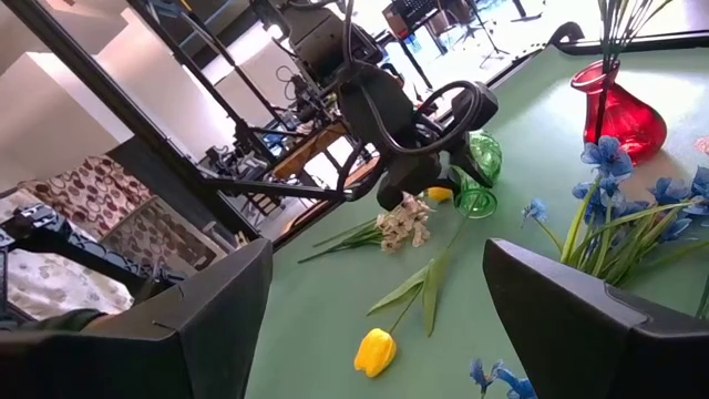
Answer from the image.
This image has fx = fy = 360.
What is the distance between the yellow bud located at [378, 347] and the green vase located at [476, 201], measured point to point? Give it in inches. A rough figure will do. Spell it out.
nine inches
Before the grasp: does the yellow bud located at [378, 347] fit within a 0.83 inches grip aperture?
no
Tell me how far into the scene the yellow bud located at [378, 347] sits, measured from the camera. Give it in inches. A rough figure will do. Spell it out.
fourteen inches
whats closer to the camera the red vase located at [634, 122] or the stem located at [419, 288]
the red vase
